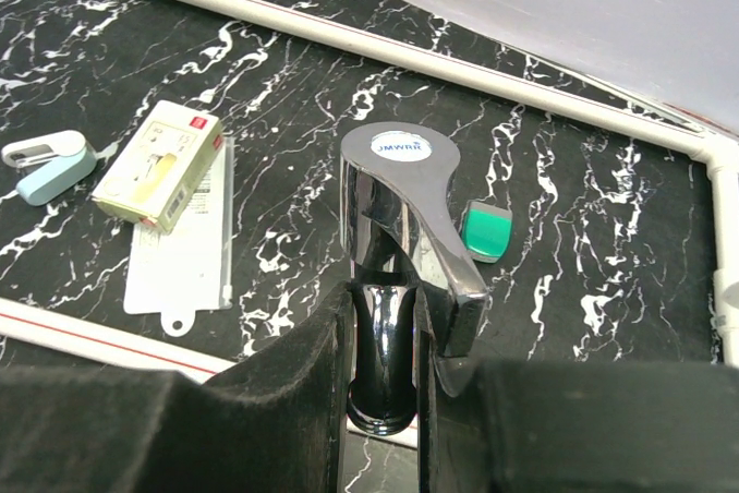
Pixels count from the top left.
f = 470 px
With respect to the picture, does the shared white plastic pipe @ (706, 146) head down or up to reach the small green block @ (488, 220)?
(A) up (B) down

(B) down

Is the small green block @ (488, 220) narrower than a width of 8 cm?
(A) No (B) Yes

(B) Yes

In this photo, with respect to the chrome faucet @ (398, 157), does the shared white plastic pipe @ (706, 146) appear left or right?
(A) left (B) right

(B) right

The chrome faucet @ (398, 157) needs to end up where the small green block @ (488, 220) is; how far left/right, up/down and forward/back should it go by the camera's axes?
(A) 8 cm to the right, 0 cm down, 34 cm forward (B) 8 cm to the left, 0 cm down, 34 cm forward

(A) 8 cm to the right, 0 cm down, 34 cm forward

